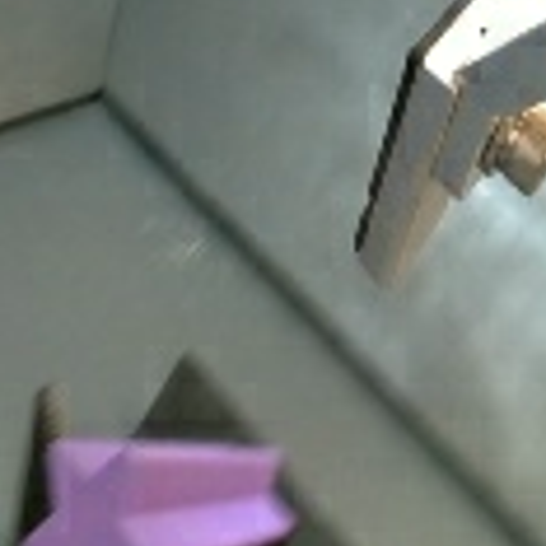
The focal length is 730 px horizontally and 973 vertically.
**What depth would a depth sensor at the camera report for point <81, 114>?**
0.537 m.

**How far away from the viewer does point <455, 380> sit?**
0.455 m.

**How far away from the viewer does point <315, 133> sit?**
0.508 m.

